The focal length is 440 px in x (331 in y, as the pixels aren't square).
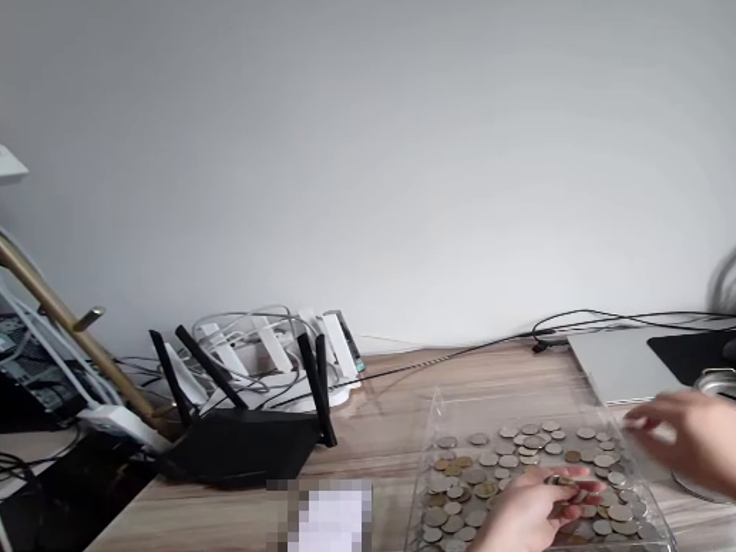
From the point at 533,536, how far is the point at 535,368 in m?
0.431

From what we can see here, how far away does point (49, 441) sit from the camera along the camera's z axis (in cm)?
96.2

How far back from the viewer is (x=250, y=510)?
525 millimetres

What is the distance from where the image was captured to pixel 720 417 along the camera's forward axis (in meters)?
0.250

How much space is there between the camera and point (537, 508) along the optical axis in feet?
1.029

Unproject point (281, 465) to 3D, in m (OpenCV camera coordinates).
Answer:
(-0.108, 0.319, 0.564)

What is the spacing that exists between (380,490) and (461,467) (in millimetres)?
100

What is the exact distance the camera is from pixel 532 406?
57.8cm

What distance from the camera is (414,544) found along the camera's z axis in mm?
384

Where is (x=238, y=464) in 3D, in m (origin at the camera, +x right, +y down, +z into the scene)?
(-0.162, 0.324, 0.588)

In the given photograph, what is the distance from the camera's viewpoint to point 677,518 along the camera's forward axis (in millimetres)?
326

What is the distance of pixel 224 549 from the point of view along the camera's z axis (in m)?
0.470

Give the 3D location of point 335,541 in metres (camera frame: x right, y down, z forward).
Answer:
(-0.036, 0.349, 0.410)

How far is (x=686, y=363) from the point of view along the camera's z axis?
56.0 centimetres
